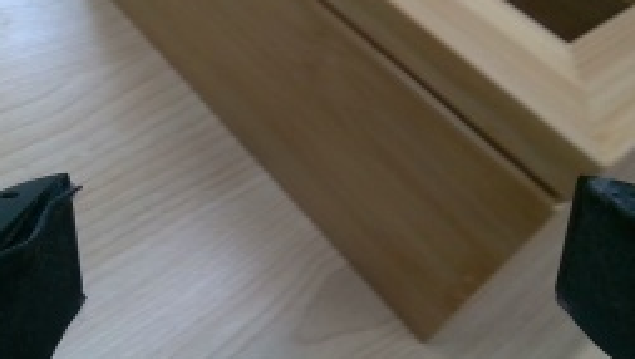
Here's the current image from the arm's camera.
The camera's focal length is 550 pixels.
Estimate how far from the lens the spot at pixel (284, 327) is. [m] Round it.

0.16

In three-dimensional space, how far apart are the spot at pixel (297, 357) and the spot at pixel (269, 31)? [m] Round it.

0.10

Roughly how far is the spot at pixel (192, 76) from the spot at pixel (284, 327) in the actual scene? [m] Round it.

0.10

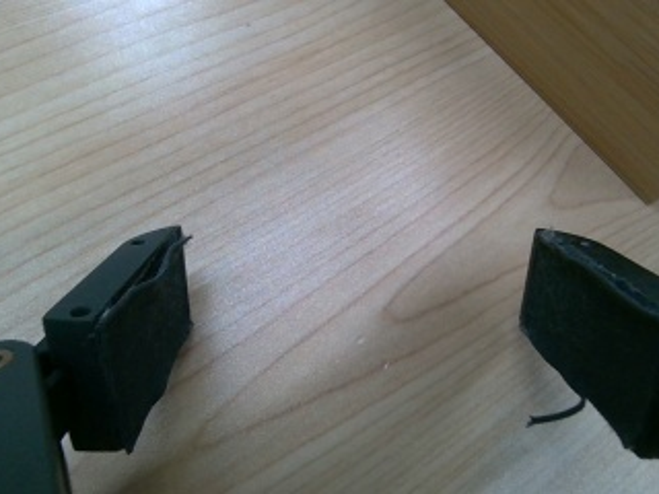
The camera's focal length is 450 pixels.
Estimate how far from the lens the spot at pixel (132, 233) is. [m] Round it.

0.11

In three-dimensional space, how far apart are the spot at pixel (132, 233) and the spot at pixel (567, 429)? [m] Round it.

0.12

Roughly how far is the spot at pixel (235, 235) from the spot at pixel (209, 167) in the actual scene? [m] Round it.

0.02

